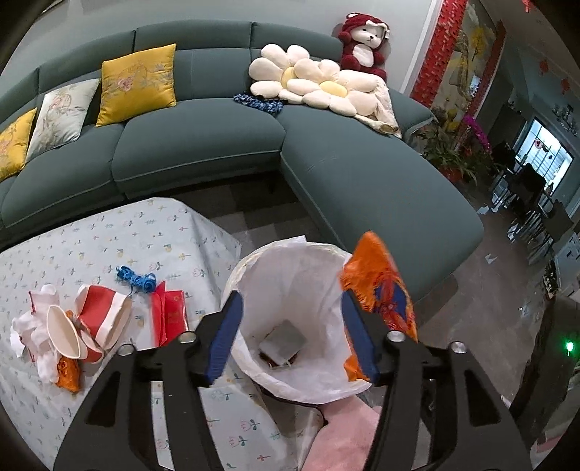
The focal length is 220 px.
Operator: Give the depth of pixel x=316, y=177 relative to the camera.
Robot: 28 in
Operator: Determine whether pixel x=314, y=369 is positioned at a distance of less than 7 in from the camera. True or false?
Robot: False
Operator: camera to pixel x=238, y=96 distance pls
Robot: 38 in
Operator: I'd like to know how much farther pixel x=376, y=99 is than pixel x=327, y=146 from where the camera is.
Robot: 10 in
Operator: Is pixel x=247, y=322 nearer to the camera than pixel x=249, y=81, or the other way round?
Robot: Pixel x=247, y=322
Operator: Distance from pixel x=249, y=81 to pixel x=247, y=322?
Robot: 49 in
